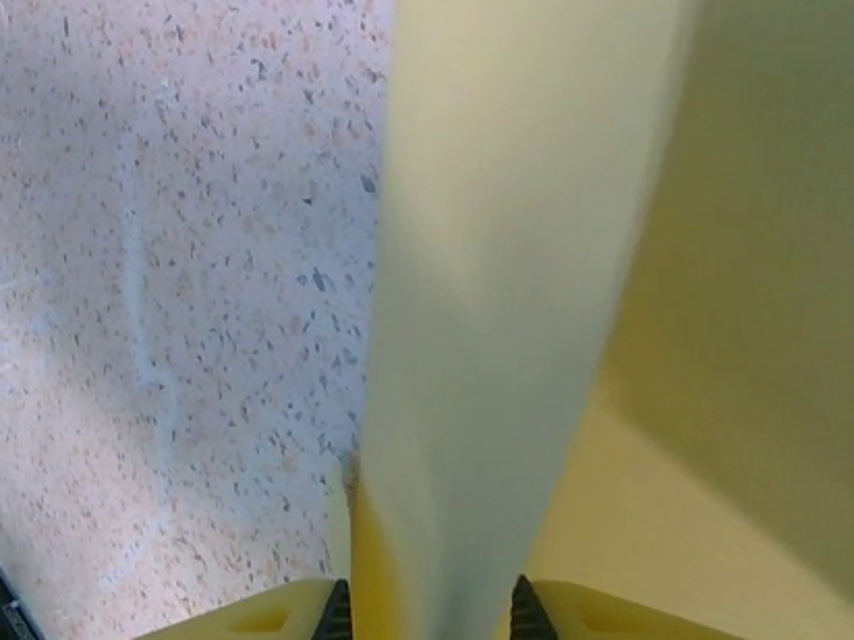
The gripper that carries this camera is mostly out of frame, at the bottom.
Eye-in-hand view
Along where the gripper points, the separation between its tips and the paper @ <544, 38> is 5.1 centimeters.
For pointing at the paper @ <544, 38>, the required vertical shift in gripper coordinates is up.
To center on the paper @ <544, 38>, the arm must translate right.
